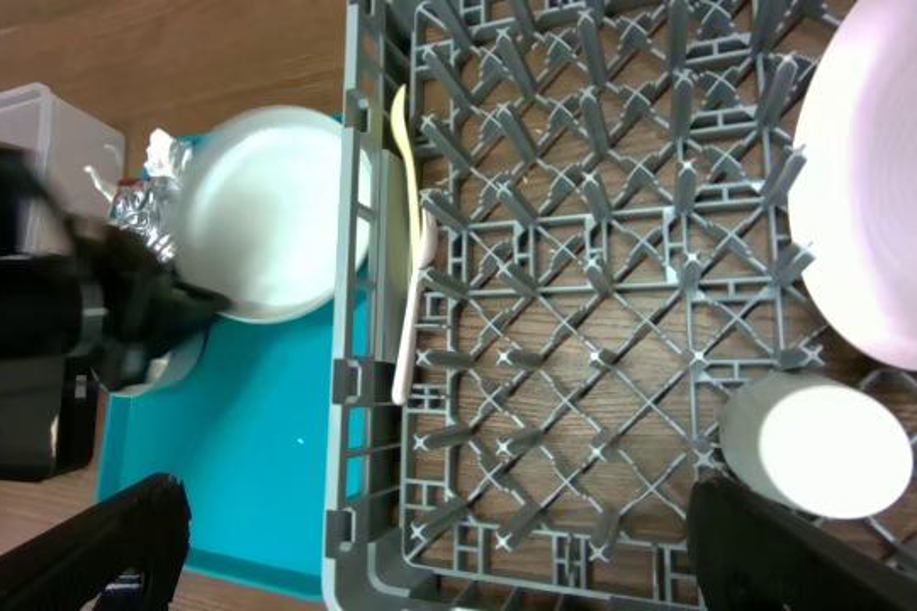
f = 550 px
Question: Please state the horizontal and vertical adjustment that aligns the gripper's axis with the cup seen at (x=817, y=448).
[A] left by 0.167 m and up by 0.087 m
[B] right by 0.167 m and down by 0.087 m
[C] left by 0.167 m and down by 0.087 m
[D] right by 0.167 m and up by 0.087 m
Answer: B

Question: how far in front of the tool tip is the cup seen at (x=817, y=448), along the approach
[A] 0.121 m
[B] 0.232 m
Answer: A

